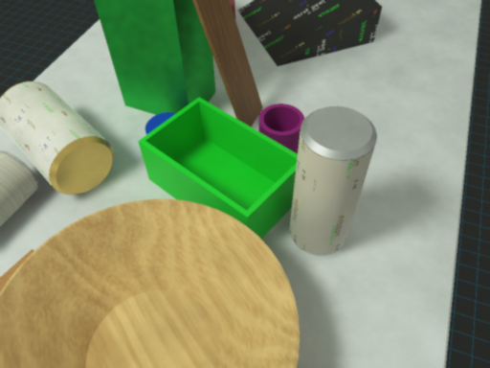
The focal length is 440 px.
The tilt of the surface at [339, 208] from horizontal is 90 degrees.
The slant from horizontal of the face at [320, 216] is 90 degrees.
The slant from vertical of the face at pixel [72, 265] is 46 degrees.
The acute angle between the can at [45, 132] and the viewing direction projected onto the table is 42 degrees.
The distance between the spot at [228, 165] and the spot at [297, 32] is 24.2 centimeters.
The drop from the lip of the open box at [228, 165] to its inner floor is 5.1 centimeters.
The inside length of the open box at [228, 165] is 12.4 centimeters.
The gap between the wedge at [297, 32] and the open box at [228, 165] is 15.3 centimeters.
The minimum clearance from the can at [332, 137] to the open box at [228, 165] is 0.9 centimeters.
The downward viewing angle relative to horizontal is 51 degrees.
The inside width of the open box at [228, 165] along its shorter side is 7.2 centimeters.
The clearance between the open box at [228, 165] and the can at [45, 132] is 3.3 centimeters.
